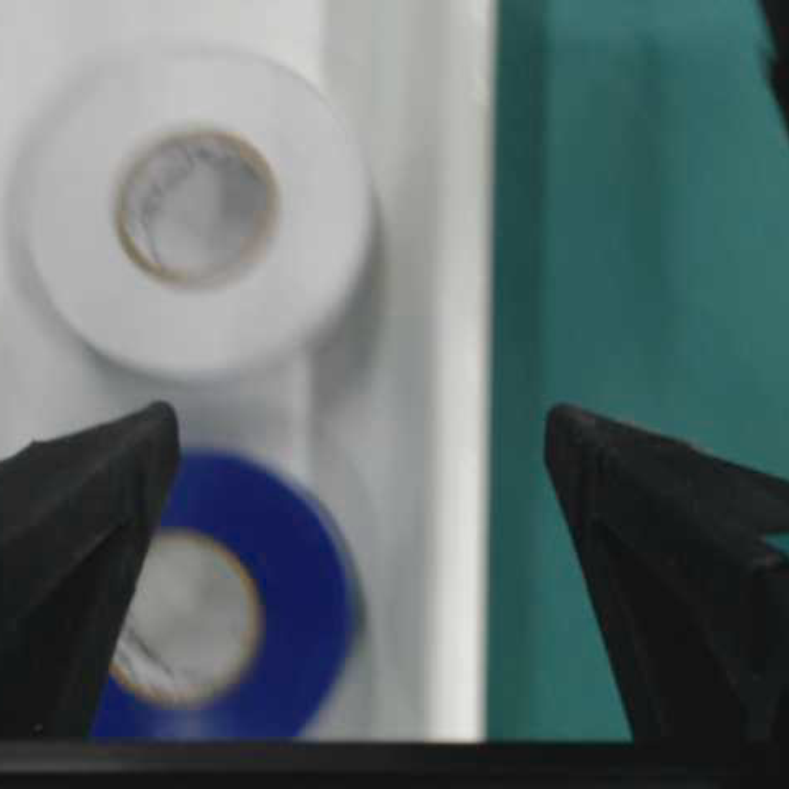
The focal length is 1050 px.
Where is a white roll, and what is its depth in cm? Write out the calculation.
Position in the image: (194, 204)
Endpoints: (45, 284), (350, 131)
Size in pixels = √((350 − 45)² + (284 − 131)²) = 341 px
Physical size ≈ 7.5 cm
Distance = focal length × physical size / size in pixels = 1050 × 7.5 / 341 = 23.1 cm
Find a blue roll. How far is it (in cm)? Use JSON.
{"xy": [222, 600], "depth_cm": 23.8}
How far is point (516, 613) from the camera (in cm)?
23.3
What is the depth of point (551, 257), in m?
0.239
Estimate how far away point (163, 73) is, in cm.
23.3
